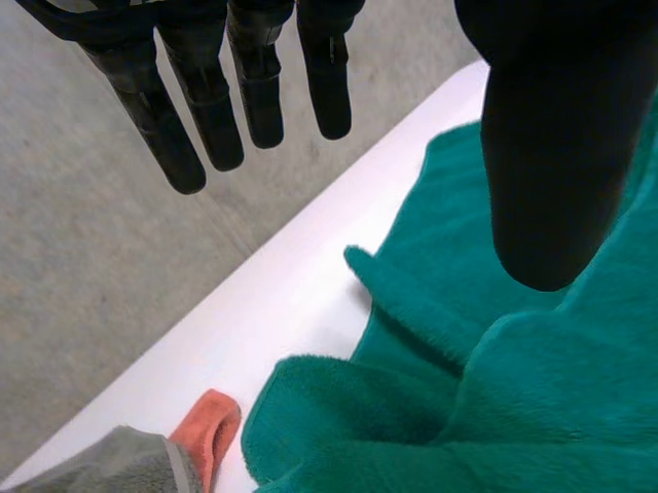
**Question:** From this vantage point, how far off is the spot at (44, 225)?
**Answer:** about 535mm

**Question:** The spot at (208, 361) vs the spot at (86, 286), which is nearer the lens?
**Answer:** the spot at (208, 361)

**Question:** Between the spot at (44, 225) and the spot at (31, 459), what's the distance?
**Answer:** about 316mm

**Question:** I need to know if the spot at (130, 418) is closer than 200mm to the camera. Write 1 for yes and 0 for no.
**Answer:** 0

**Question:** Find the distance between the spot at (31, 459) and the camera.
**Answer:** about 538mm

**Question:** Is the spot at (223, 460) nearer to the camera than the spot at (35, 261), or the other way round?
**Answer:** the spot at (223, 460)

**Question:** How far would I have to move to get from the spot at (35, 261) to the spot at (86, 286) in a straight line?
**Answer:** about 69mm

